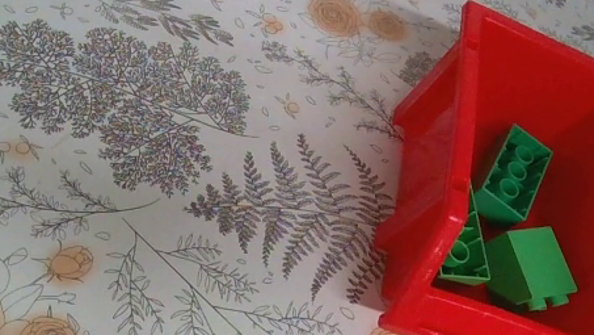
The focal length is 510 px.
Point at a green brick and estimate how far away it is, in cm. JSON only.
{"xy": [463, 266], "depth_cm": 28.6}
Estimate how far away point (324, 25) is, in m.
0.360
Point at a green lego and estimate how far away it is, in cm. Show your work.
Pixel: (527, 266)
Edge pixels: (516, 230), (538, 310)
Span in pixels = √((538 - 516)² + (310 - 230)²) = 83 px
Actual span ≈ 4.4 cm
Depth = focal length · actual span / span in pixels = 510 · 4.4 / 83 = 27.0 cm
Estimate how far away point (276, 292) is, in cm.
26.8
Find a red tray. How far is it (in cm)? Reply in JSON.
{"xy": [504, 75], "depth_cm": 30.7}
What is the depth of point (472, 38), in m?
0.271
